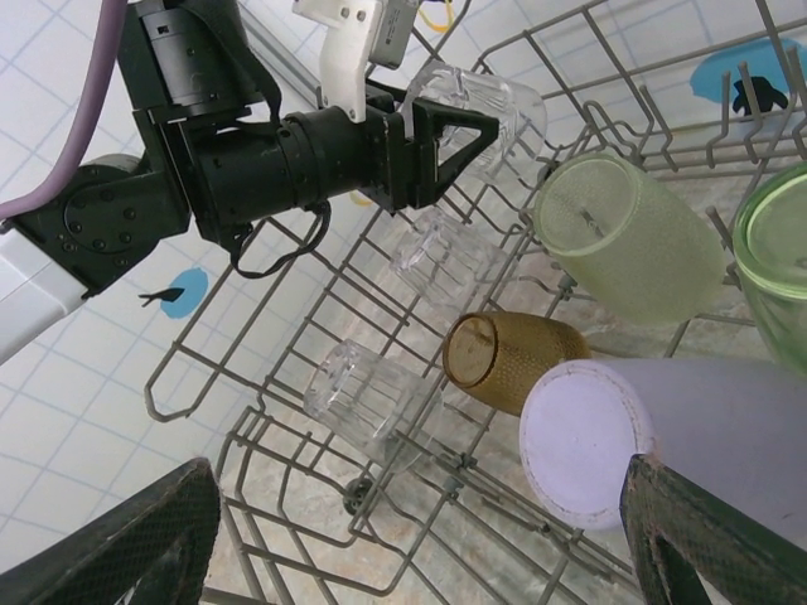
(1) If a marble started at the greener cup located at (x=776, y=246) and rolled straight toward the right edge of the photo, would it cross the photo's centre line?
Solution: no
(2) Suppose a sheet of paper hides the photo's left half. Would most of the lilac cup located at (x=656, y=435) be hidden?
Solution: no
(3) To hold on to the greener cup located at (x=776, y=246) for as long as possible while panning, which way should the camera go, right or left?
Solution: right
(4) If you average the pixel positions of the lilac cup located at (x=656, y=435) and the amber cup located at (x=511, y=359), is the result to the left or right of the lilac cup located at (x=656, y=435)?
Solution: left
